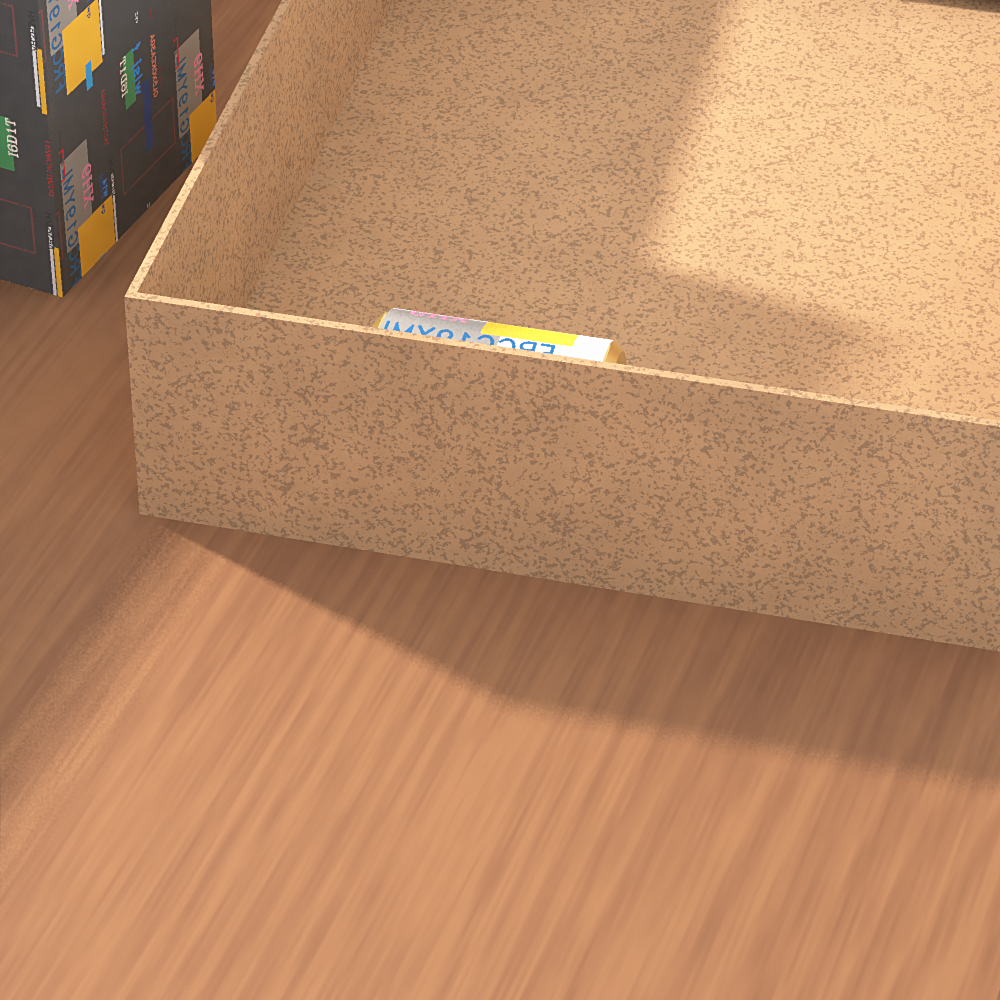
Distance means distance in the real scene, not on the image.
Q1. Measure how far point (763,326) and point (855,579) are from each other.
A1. roughly 0.21 m

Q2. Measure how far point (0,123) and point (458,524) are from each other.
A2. roughly 0.31 m

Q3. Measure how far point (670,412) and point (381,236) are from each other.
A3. roughly 0.31 m

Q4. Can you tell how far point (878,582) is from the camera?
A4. roughly 1.38 m

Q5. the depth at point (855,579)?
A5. roughly 1.38 m

